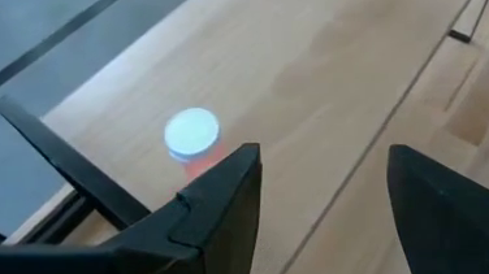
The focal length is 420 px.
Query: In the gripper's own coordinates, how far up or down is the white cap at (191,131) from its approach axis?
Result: Down by 33 mm
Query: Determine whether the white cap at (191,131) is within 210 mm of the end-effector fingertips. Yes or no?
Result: Yes
